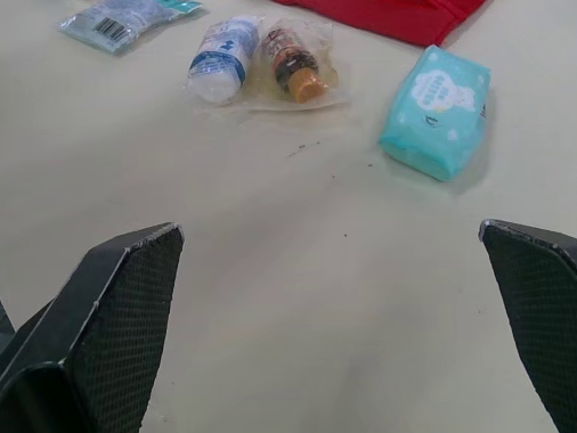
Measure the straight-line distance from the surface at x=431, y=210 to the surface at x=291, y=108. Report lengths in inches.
Approximately 4 inches.

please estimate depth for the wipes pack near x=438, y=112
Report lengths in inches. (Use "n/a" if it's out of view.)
Close to 9 inches.

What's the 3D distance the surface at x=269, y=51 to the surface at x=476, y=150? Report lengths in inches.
It's about 5 inches.

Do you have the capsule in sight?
No.

